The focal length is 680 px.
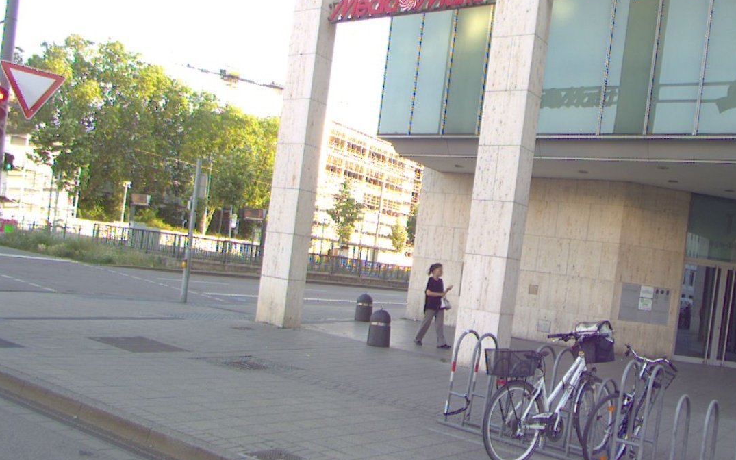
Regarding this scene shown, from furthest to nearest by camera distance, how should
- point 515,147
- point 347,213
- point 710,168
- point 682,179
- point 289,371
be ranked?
1. point 347,213
2. point 682,179
3. point 710,168
4. point 515,147
5. point 289,371

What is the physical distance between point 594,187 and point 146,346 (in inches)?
442

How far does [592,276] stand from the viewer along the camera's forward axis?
53.6 feet

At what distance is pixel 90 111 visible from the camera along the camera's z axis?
77.8m

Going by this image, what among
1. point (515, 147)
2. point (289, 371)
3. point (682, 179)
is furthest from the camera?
point (682, 179)

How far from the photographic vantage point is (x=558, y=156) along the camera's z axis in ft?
48.3

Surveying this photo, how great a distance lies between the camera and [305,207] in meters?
14.6

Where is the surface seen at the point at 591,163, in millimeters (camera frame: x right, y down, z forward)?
(4943, -1433, 14579)

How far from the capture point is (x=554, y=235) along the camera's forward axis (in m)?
17.1

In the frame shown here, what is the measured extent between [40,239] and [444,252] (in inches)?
747

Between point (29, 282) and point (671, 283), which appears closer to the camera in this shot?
point (671, 283)

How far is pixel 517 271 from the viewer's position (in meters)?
11.4

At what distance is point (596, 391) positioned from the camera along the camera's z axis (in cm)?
594

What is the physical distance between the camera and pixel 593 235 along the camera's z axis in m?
16.5

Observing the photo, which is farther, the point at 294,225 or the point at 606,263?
the point at 606,263

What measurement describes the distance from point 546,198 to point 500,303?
7.01m

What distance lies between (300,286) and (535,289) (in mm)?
6358

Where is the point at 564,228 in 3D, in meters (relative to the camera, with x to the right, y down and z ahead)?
(5.07, -0.07, 16.96)

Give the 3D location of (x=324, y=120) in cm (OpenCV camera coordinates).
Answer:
(-85, -223, 1492)

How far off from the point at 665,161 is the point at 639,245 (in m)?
3.37

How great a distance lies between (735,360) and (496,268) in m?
12.3

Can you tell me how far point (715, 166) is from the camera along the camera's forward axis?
1284 centimetres

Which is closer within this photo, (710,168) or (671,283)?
(710,168)
